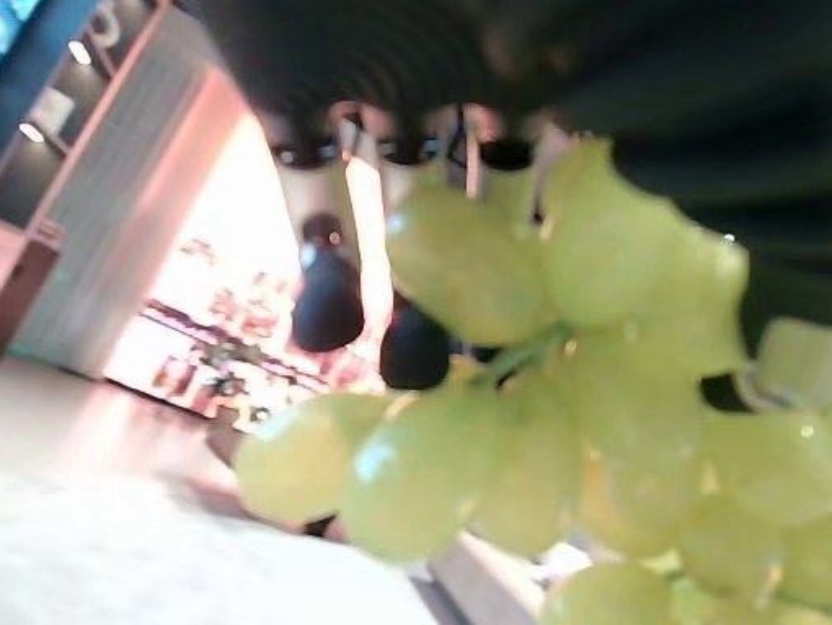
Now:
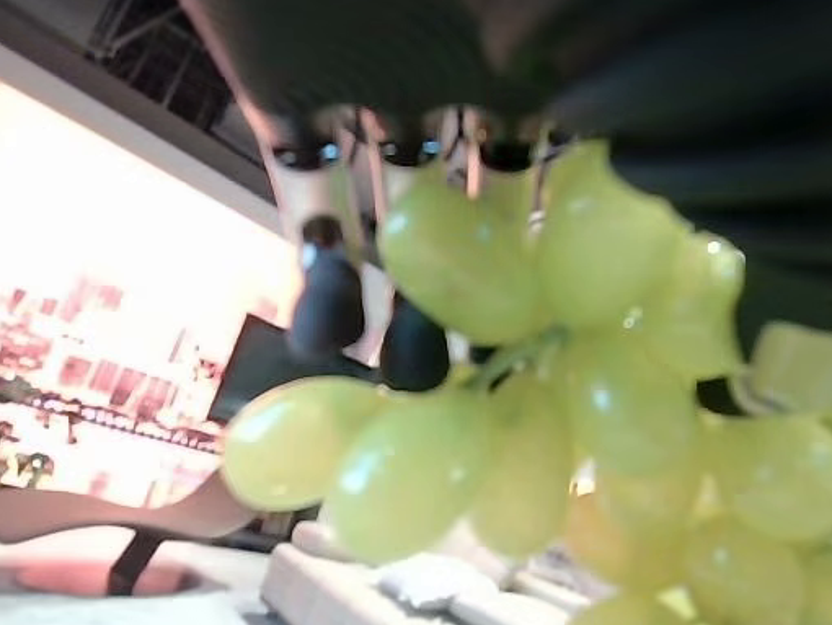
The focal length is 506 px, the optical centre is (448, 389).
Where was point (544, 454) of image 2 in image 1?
moved
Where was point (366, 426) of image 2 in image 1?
moved
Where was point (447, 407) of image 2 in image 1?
moved
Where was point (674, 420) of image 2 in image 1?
moved
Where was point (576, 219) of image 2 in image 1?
moved
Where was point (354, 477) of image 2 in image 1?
moved
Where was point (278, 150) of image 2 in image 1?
on the gripper
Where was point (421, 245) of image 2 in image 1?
moved
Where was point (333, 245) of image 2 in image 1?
on the gripper
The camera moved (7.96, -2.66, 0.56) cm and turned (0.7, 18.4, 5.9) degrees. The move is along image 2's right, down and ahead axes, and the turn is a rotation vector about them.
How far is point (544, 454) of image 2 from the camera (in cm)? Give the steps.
Match in image 1: it moved, so can't triangulate
Estimated depth ≈ 10.9 cm
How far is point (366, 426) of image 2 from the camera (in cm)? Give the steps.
Match in image 1: it moved, so can't triangulate
Estimated depth ≈ 9.6 cm
